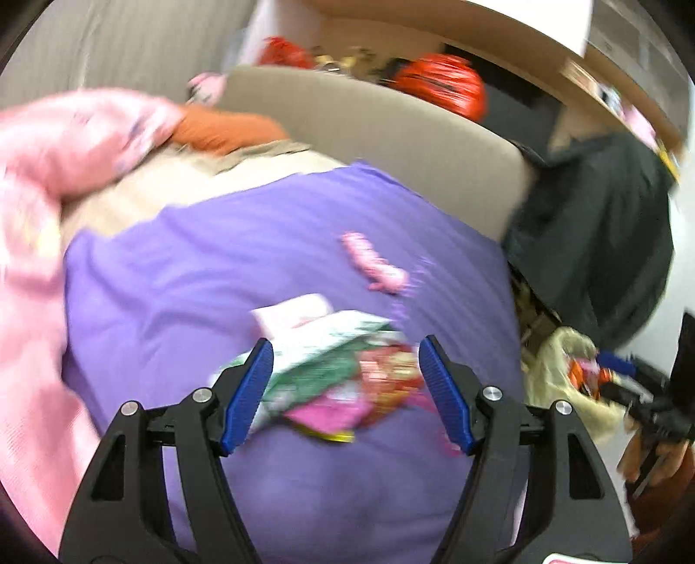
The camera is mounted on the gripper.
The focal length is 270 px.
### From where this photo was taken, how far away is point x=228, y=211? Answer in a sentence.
I'd estimate 41.7 cm.

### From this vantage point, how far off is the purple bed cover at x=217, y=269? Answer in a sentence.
Its depth is about 30.3 cm.

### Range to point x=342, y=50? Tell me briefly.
Roughly 118.3 cm.

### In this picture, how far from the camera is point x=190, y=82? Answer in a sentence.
The camera is 131.8 cm from point x=190, y=82.

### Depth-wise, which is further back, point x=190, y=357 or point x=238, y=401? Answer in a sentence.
The more distant is point x=190, y=357.

